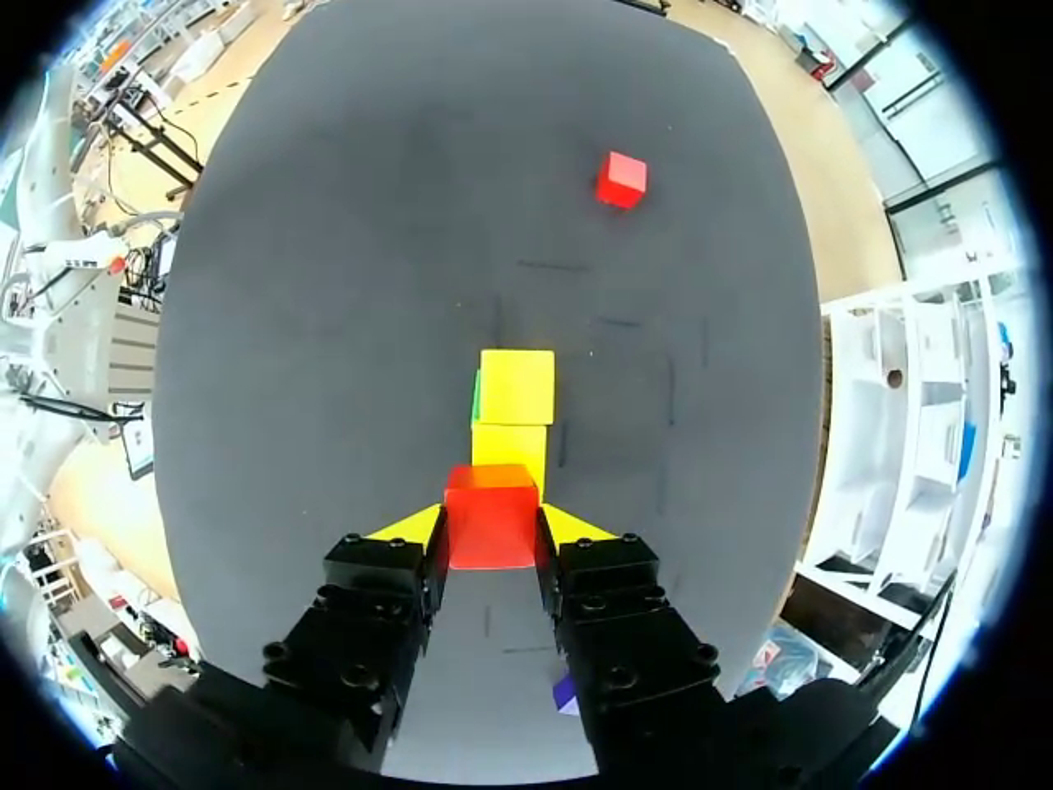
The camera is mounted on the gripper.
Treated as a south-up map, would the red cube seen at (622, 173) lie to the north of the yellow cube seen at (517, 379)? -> no
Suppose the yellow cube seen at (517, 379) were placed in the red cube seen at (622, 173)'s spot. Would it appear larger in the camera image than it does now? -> no
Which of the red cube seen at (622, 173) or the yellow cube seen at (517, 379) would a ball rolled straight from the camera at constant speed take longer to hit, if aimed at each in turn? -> the red cube
